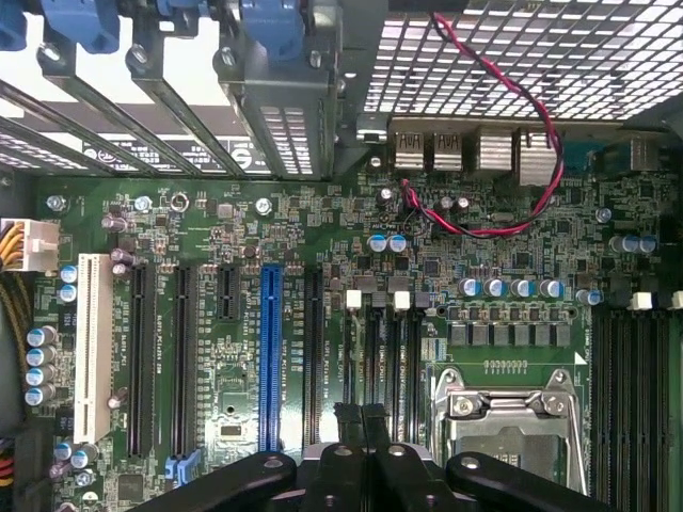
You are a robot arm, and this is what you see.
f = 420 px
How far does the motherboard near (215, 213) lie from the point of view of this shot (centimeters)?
20.7 centimeters.
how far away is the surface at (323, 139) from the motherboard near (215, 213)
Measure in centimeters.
8.6 centimeters.
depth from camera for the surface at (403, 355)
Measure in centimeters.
20.8 centimeters.
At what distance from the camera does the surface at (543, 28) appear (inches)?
4.3 inches.
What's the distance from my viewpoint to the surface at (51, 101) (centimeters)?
11.7 centimeters.
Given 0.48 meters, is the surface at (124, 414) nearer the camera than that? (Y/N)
Y.
